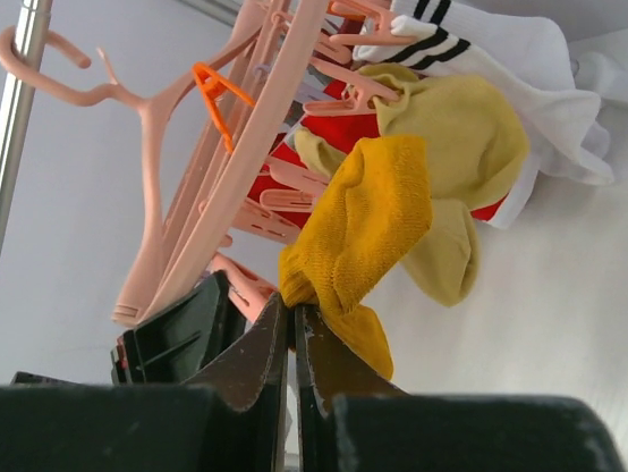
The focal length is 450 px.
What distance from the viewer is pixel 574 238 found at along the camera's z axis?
445mm

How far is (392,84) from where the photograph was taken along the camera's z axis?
26.2cm

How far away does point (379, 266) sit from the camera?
126 mm

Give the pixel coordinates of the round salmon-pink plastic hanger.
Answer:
(153, 188)

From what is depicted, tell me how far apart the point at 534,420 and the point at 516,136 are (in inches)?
10.95

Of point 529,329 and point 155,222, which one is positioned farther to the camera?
point 529,329

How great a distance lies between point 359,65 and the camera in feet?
0.936

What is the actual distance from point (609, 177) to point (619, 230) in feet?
0.174

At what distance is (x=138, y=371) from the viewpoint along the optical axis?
0.860 feet

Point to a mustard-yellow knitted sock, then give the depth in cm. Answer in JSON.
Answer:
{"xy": [367, 228], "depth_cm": 13.3}

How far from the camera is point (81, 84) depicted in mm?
643

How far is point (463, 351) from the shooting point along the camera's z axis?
0.523m

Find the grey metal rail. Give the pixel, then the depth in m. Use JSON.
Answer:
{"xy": [13, 132], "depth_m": 0.334}

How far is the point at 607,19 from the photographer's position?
0.465 metres

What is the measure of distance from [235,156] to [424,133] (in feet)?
0.373

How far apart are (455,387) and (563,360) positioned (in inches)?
5.33

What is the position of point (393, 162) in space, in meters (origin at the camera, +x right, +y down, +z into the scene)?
(0.024, -0.022, 0.135)

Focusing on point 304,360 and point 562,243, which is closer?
point 304,360

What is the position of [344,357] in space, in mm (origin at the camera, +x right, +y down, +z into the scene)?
(6, 24, 87)

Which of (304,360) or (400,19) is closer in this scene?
(304,360)
